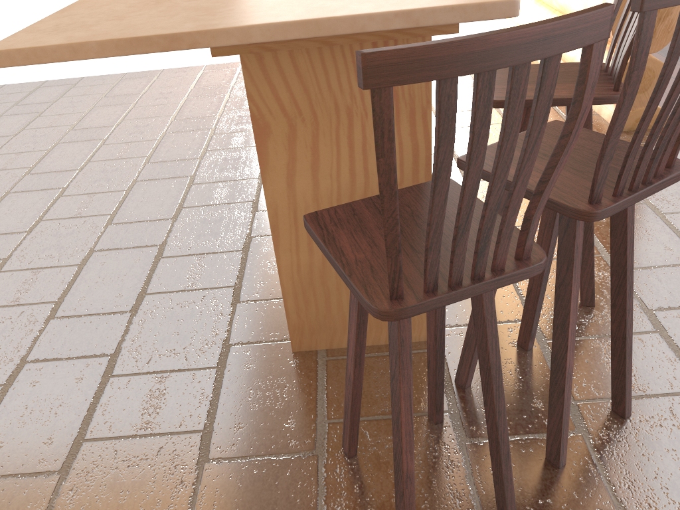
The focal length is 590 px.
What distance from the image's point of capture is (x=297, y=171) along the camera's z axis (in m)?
1.84

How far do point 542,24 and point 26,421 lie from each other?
2080 millimetres

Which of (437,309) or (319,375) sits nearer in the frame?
(437,309)

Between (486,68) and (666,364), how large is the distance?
1661 mm

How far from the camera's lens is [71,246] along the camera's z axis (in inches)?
122

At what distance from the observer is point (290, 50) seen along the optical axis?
164 centimetres

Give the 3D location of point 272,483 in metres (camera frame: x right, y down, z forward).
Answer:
(-0.20, 0.69, 1.77)

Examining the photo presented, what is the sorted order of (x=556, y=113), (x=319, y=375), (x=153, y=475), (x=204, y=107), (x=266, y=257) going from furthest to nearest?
(x=204, y=107)
(x=556, y=113)
(x=266, y=257)
(x=319, y=375)
(x=153, y=475)

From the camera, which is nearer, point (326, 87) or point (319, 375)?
point (326, 87)

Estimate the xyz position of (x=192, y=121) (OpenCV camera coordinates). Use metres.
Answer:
(-1.15, -1.04, 4.58)

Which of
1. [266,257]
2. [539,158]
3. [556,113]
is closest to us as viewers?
[539,158]

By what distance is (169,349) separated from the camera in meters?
2.33

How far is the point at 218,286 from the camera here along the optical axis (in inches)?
105

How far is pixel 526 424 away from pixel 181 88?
178 inches

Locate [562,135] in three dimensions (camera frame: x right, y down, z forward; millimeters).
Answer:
(366, -198, 972)

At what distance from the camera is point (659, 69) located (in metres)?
3.49

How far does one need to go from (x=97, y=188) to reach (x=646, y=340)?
123 inches

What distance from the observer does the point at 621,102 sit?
3.66 feet

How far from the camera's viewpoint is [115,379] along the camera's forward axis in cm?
221

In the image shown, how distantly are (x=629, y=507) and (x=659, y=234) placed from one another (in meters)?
1.50

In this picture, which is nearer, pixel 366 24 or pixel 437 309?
pixel 366 24

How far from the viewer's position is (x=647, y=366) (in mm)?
2026

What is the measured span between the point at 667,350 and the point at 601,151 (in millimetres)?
1198
